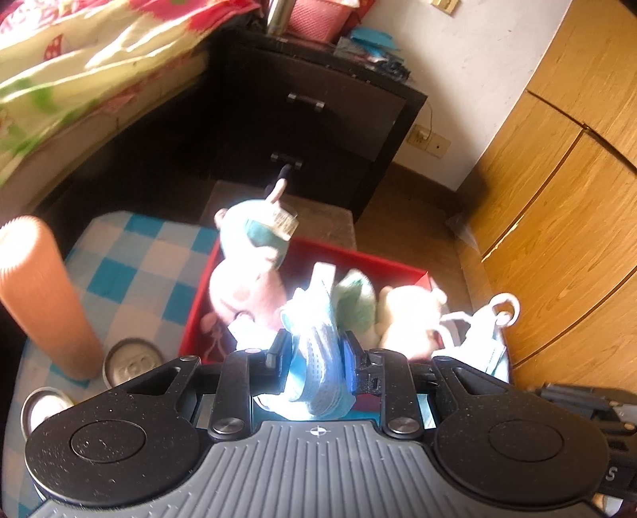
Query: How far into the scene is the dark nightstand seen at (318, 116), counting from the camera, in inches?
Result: About 26.1in.
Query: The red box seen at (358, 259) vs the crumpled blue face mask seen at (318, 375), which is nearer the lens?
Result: The crumpled blue face mask.
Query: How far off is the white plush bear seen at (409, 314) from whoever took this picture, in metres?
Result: About 0.328m.
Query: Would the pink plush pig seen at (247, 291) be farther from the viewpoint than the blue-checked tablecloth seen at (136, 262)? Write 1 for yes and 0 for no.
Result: 0
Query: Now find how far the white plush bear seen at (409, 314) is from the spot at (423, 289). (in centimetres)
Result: About 4.1cm.
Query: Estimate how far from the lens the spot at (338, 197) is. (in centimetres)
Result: About 84.2cm.
